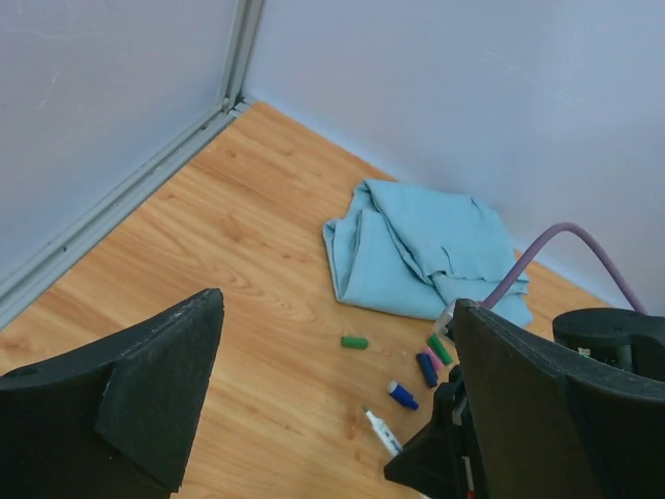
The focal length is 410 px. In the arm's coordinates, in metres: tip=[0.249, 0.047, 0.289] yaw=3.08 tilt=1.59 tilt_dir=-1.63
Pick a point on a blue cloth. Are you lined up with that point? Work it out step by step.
Blue cloth: at (411, 248)
Where the gripper would land if lowered straight down: (215, 471)
Error right in the image ≈ 0.196 m
Error up in the image ≈ 0.287 m
Image right, in the arm's axes = (cos(yaw), sin(yaw)) = (cos(3.08), sin(3.08)) = (-0.998, 0.062)
Image up, in the arm's axes = (-sin(yaw), cos(yaw)) = (-0.062, -0.998)
Move = error right × image right + error up × image up = 0.196 × (-0.998, 0.062) + 0.287 × (-0.062, -0.998) = (-0.213, -0.274) m
Goal = tip + move = (0.249, 0.047) + (-0.213, -0.274) = (0.036, -0.227) m
Length of the move = √((-0.213)² + (-0.274)²) = 0.347 m
Lined up (within 0.02 m)? 0.347 ≥ 0.02, so no
